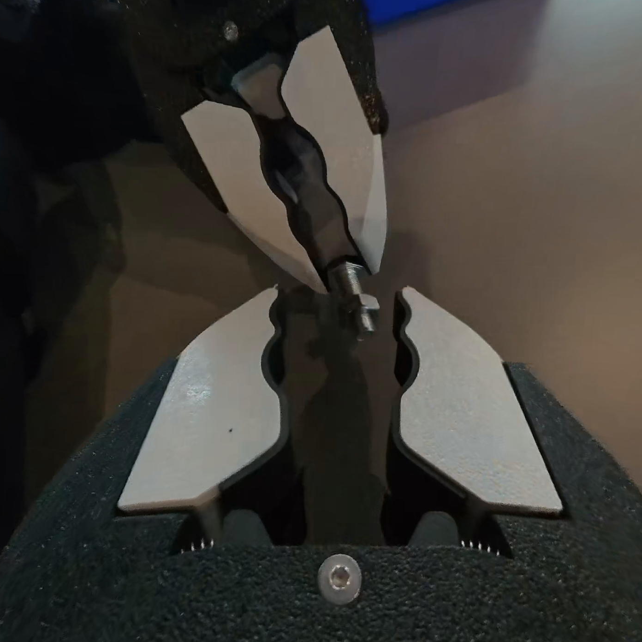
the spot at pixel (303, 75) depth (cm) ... 14
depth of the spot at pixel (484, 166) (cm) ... 21
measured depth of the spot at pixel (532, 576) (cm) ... 5
